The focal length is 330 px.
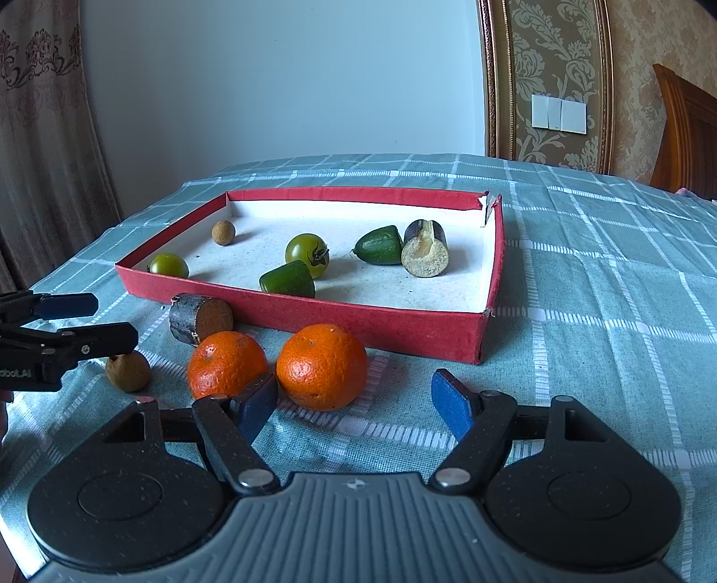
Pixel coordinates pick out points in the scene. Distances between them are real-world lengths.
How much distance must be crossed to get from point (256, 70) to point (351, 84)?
0.889 feet

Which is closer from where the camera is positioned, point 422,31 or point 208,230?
point 208,230

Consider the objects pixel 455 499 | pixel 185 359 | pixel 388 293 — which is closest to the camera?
pixel 455 499

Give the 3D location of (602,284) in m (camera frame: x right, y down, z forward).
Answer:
(0.198, -0.011, 0.216)

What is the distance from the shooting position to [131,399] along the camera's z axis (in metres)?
0.170

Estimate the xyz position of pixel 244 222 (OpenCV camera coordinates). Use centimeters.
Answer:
(-13.1, -9.1, 37.8)

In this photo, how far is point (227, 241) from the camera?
326 millimetres

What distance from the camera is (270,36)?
26.90 inches

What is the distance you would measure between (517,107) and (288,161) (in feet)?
1.899

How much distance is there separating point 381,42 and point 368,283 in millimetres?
779

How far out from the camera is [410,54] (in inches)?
27.18

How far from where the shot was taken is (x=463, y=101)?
74.8 centimetres

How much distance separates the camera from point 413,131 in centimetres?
81.3

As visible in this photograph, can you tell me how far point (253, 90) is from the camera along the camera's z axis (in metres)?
0.776

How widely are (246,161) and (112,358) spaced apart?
2.849ft

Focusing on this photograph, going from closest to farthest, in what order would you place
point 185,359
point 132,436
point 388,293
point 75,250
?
point 132,436
point 185,359
point 388,293
point 75,250

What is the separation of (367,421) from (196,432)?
3.46 inches

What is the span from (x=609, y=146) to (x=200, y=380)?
1064mm

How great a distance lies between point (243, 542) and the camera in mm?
39

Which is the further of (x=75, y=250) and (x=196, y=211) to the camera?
(x=75, y=250)

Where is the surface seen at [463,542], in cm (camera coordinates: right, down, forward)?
(1.6, 3.7, 3.9)

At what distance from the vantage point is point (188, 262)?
12.20 inches

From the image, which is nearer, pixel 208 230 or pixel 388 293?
pixel 388 293
